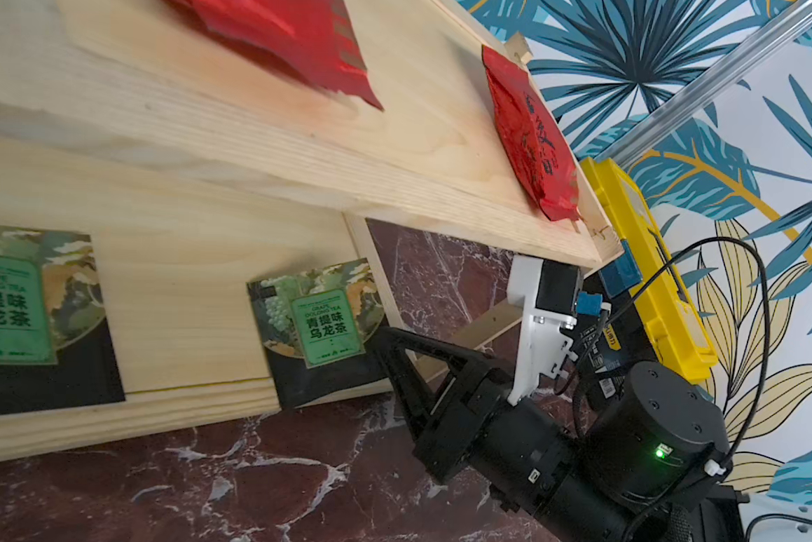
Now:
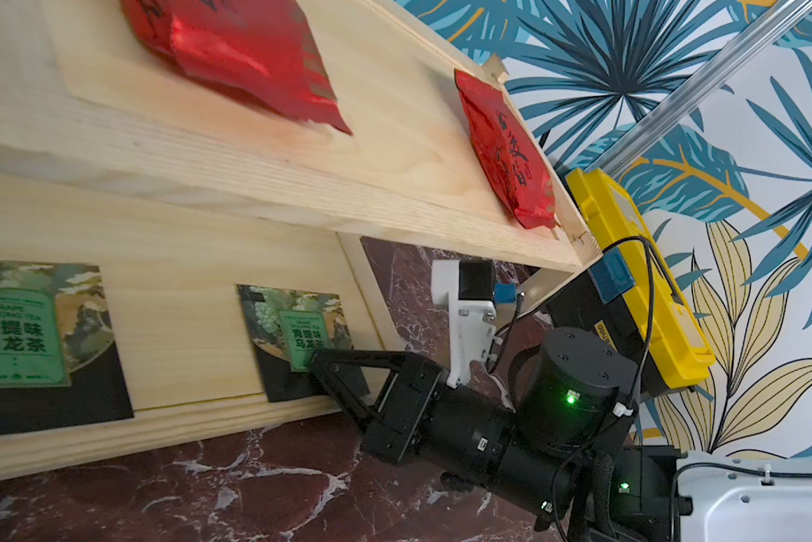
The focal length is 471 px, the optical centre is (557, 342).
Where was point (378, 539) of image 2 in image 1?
[377, 534]
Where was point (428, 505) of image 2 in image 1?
[428, 500]
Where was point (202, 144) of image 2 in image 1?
[221, 112]
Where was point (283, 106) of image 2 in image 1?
[310, 73]
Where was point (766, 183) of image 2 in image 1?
[779, 183]
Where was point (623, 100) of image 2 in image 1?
[637, 89]
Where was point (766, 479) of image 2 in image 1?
moved
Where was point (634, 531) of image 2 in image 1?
moved
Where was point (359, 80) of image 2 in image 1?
[384, 51]
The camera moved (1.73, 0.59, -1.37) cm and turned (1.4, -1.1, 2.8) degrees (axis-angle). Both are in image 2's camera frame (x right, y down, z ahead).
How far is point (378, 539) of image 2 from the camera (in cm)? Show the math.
In image 1: (377, 534)
Lens distortion: small, but non-square pixels can throw off triangulation
Depth ≈ 35.8 cm
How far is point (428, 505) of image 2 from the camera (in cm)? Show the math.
In image 1: (428, 500)
Lens distortion: small, but non-square pixels can throw off triangulation
Depth ≈ 41.0 cm
